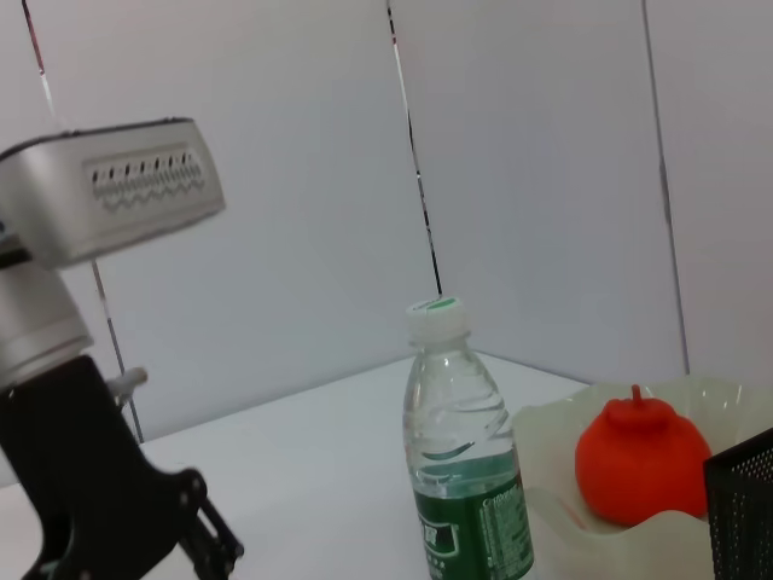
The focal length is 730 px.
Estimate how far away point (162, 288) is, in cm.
83.5
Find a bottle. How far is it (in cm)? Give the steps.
Location: (457, 431)
Opposite edges: (406, 454), (511, 434)
Size in pixels = √((511 - 406)² + (454 - 434)²) = 107 px
Actual size ≈ 5.6 cm
Depth = focal length × actual size / size in pixels = 730 × 5.6 / 107 = 38.2 cm
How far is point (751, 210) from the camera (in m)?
0.518
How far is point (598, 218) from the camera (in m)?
0.662
